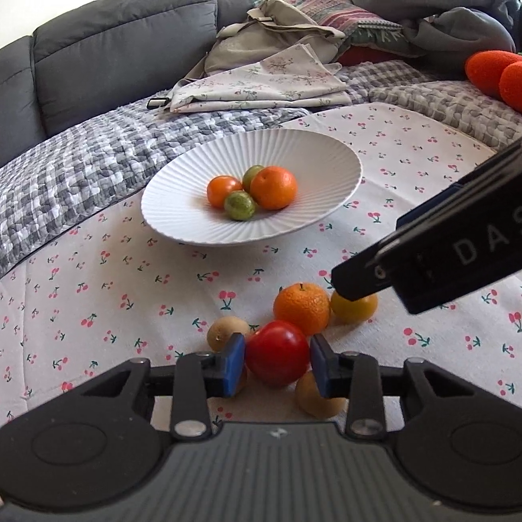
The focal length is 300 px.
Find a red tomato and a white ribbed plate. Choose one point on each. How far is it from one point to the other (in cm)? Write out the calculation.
Red tomato: pixel (276, 355), depth ≈ 14.3 cm
White ribbed plate: pixel (327, 171), depth ≈ 28.7 cm
Gap across the image ≈ 15.0 cm
Depth gap = 28.7 − 14.3 = 14.4 cm
Total distance = √(gap across the image² + depth gap²) = √(15.0² + 14.4²) = 20.8 cm
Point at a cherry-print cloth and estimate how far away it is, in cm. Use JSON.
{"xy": [113, 292], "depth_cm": 24.2}
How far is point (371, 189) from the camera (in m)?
0.304
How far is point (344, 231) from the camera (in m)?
0.260
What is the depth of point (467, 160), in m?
0.319
